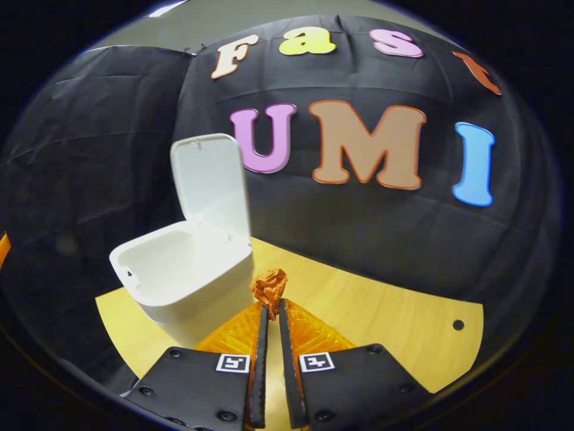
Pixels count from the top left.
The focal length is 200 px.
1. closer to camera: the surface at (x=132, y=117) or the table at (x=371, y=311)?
The table at (x=371, y=311)
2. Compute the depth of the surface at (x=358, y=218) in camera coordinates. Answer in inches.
Approximately 26.0 in
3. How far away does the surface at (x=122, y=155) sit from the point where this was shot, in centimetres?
Approximately 73.6 cm
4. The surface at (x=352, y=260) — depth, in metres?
Approximately 0.716 m
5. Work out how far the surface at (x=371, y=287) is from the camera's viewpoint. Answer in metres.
Approximately 0.546 m
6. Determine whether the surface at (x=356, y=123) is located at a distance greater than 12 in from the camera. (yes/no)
Yes
